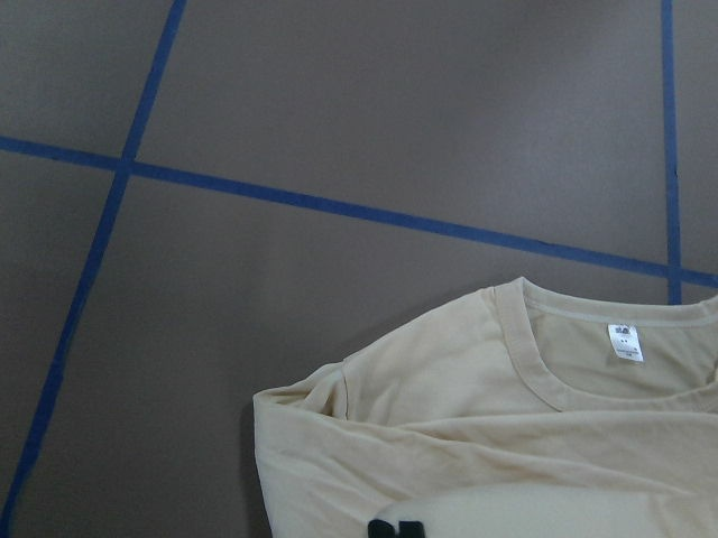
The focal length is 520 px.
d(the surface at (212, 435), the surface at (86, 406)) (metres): 0.080
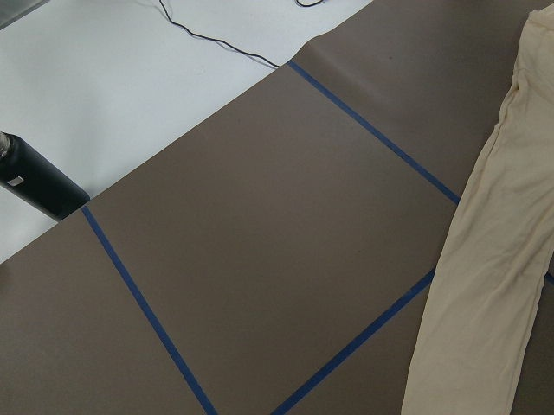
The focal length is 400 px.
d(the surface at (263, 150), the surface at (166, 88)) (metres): 0.343
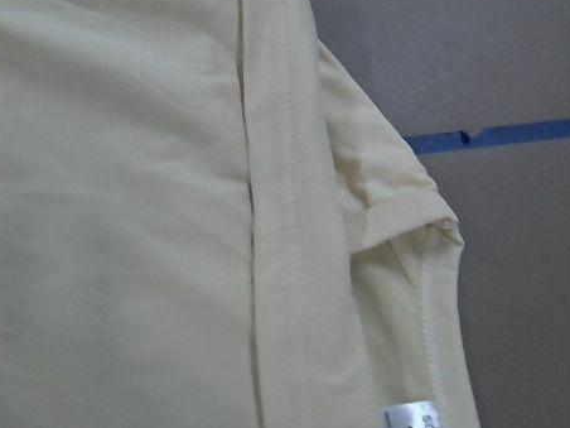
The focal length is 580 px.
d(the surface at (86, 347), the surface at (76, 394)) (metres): 0.017
